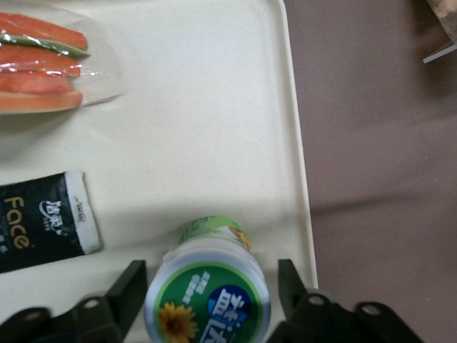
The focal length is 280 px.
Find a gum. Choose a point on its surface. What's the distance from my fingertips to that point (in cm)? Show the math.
Where the fingertips would meet: pixel (214, 266), depth ≈ 15.5 cm
Gum: pixel (208, 299), depth ≈ 11.5 cm
Ahead = object depth − fingertip depth = 11.5 − 15.5 = -4.0 cm
Right of the fingertips ≈ 0.0 cm
Down from the fingertips ≈ 0.0 cm
Straight-line distance = √(ahead² + right² + down²) = √((-4.0)² + 0.0² + 0.0²) = 4.0 cm
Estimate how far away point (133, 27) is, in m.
0.19
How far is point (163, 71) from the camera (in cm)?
19.1
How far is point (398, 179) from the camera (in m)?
0.20
